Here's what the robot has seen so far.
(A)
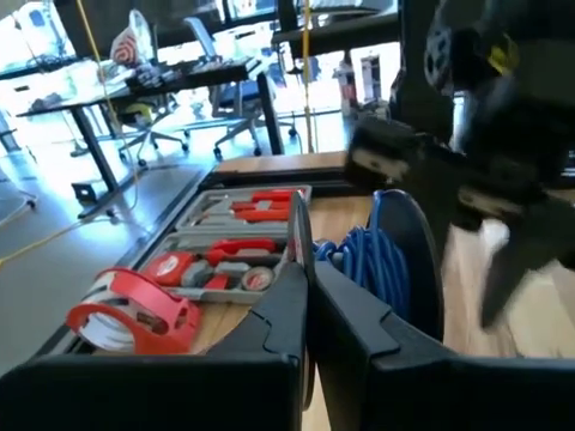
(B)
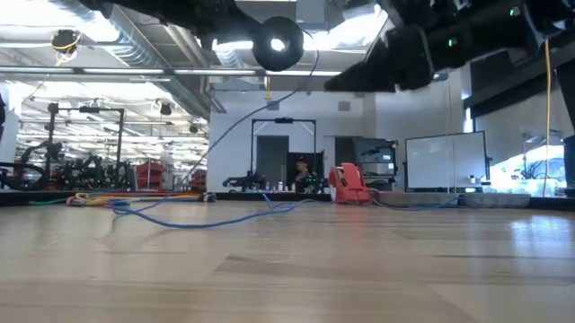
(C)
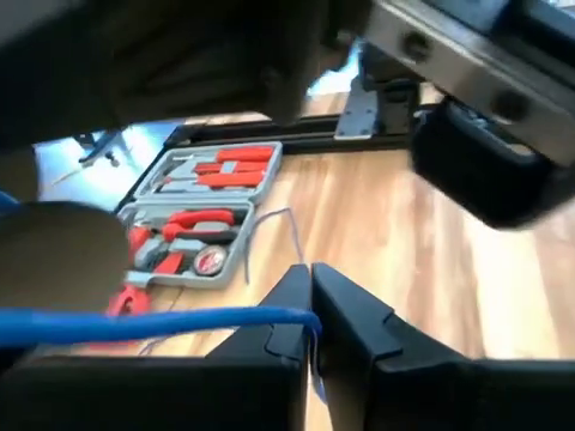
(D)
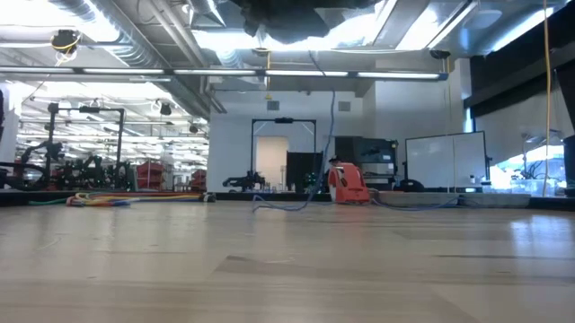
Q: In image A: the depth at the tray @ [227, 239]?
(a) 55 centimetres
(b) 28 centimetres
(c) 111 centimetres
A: (a) 55 centimetres
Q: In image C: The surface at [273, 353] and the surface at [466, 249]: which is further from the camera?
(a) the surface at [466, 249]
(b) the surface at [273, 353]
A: (a) the surface at [466, 249]
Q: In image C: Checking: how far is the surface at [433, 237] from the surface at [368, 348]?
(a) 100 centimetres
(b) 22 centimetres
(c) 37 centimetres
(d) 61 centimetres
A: (c) 37 centimetres
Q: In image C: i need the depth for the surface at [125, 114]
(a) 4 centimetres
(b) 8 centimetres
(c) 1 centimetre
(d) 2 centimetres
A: (b) 8 centimetres
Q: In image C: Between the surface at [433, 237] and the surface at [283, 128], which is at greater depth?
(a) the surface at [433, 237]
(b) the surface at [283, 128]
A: (b) the surface at [283, 128]
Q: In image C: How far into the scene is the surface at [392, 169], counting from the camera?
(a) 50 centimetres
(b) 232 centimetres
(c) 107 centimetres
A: (a) 50 centimetres
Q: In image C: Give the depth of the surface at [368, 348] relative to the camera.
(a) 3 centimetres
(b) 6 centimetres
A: (b) 6 centimetres
